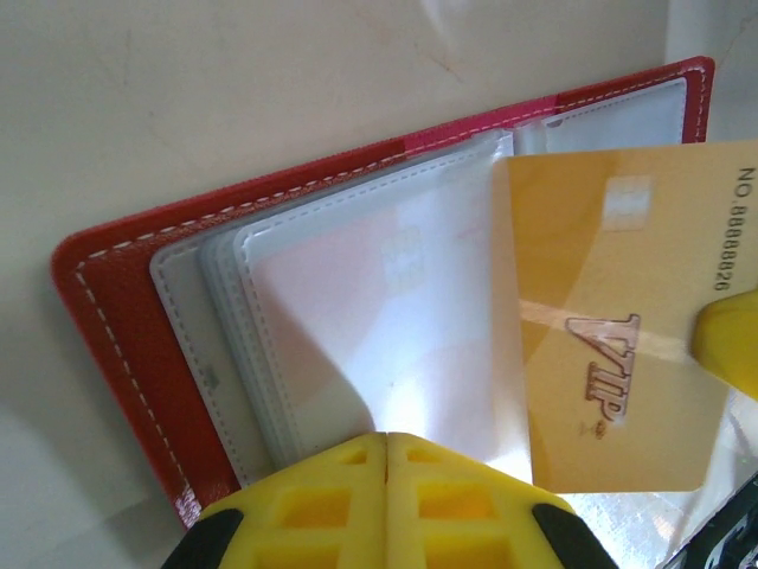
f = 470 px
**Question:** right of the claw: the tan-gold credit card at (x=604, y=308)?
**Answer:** Yes

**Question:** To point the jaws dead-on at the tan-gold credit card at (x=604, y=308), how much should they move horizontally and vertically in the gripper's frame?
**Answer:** The alignment correction needed for the tan-gold credit card at (x=604, y=308) in gripper coordinates is 4.7 centimeters right and 2.3 centimeters up.

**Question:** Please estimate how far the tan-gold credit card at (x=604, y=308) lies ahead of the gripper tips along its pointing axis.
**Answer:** Along the tool axis, the tan-gold credit card at (x=604, y=308) sits beyond the tool tip by 2.0 centimeters.

